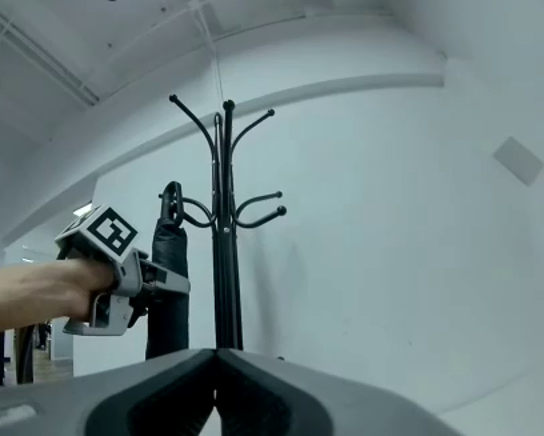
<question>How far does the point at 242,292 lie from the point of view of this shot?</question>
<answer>about 27.1 inches</answer>
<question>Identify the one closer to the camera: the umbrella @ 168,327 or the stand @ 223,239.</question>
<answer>the umbrella</answer>
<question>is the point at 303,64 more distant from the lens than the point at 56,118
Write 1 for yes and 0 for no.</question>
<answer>0</answer>
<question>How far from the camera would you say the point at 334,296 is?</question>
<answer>about 25.4 inches</answer>
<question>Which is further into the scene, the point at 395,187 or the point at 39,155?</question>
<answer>the point at 39,155</answer>
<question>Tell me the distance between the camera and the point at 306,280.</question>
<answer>about 26.8 inches</answer>
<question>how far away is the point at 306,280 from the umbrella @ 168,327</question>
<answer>about 20.0 inches</answer>
